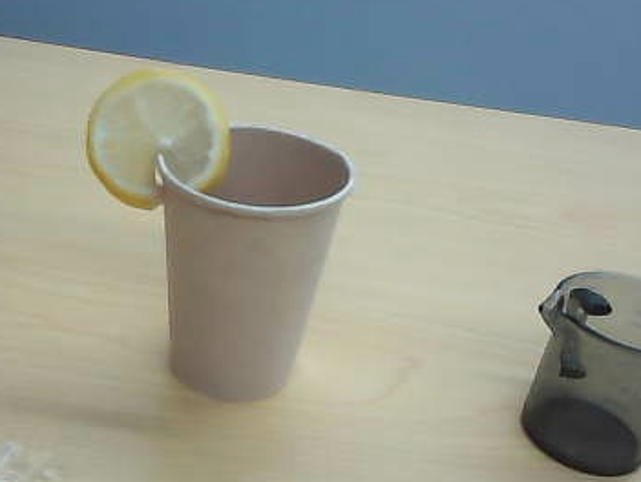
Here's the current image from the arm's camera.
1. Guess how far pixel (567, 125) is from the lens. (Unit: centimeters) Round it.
~70 centimeters
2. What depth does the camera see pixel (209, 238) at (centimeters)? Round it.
~29 centimeters
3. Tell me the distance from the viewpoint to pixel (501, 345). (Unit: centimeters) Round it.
~40 centimeters
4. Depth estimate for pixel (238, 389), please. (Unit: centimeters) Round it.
~33 centimeters
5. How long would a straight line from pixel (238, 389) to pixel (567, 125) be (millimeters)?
~467 millimeters
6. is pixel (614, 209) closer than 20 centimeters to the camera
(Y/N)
N
